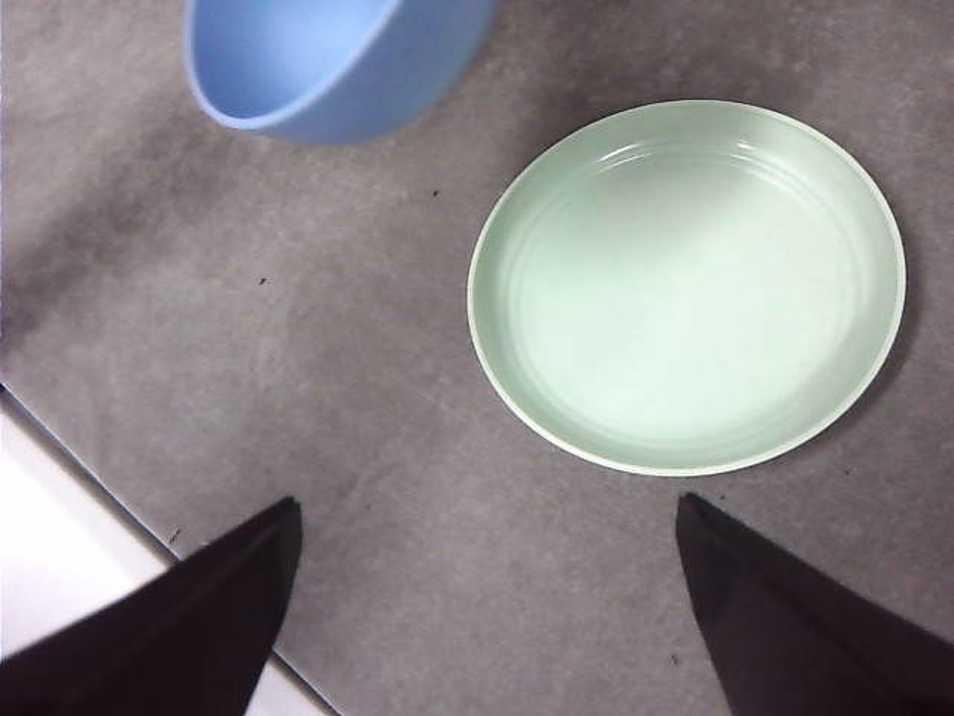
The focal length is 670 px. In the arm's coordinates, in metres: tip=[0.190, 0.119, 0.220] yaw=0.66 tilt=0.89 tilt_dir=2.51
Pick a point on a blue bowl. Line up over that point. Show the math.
Blue bowl: pixel (303, 70)
Spot straight below the gripper: (632, 624)
Error right in the image ≈ -0.115 m
Error up in the image ≈ 0.234 m
Image right, in the arm's axes = (cos(yaw), sin(yaw)) = (cos(0.66), sin(0.66)) = (0.790, 0.613)
Image up, in the arm's axes = (-sin(yaw), cos(yaw)) = (-0.613, 0.790)
Move = error right * image right + error up * image up = -0.115 * (0.790, 0.613) + 0.234 * (-0.613, 0.790) = (-0.234, 0.114) m
New position = tip + move = (0.190, 0.119) + (-0.234, 0.114) = (-0.044, 0.233) m
Length of the move = sqrt((-0.234)^2 + 0.114^2) = 0.260 m
Already lined up (within 0.02 m)? 0.260 >= 0.02, so no
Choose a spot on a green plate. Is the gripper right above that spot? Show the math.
Green plate: pixel (687, 282)
Spot straight below the gripper: (632, 624)
Error right in the image ≈ 0.045 m
Error up in the image ≈ 0.160 m
Image right, in the arm's axes = (cos(yaw), sin(yaw)) = (cos(0.66), sin(0.66)) = (0.790, 0.613)
Image up, in the arm's axes = (-sin(yaw), cos(yaw)) = (-0.613, 0.790)
Move = error right * image right + error up * image up = 0.045 * (0.790, 0.613) + 0.160 * (-0.613, 0.790) = (-0.063, 0.154) m
New position = tip + move = (0.190, 0.119) + (-0.063, 0.154) = (0.127, 0.273) m
Length of the move = sqrt((-0.063)^2 + 0.154^2) = 0.166 m
Lined up (within 0.02 m)? 0.166 >= 0.02, so no
